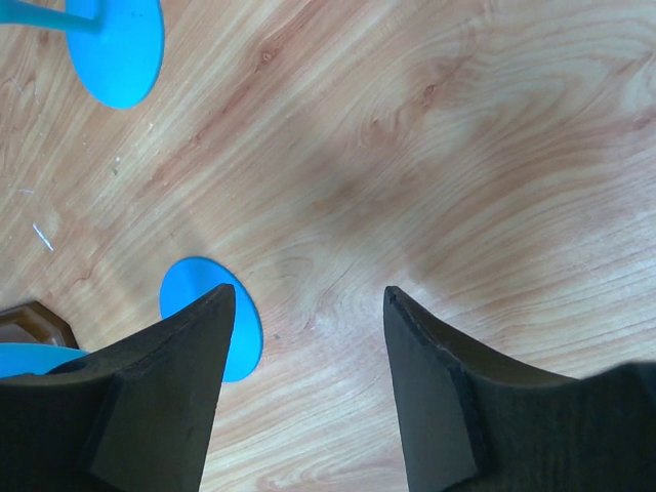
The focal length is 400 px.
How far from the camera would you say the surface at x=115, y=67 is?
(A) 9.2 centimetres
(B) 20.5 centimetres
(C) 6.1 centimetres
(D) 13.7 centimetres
(B) 20.5 centimetres
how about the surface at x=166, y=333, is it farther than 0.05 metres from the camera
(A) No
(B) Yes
(B) Yes
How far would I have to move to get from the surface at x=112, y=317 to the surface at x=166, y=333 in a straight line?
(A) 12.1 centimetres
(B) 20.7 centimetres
(B) 20.7 centimetres
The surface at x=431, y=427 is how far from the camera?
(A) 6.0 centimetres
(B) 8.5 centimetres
(B) 8.5 centimetres
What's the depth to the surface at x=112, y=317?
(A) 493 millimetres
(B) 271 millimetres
(B) 271 millimetres
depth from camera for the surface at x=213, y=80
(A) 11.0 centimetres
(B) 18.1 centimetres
(B) 18.1 centimetres
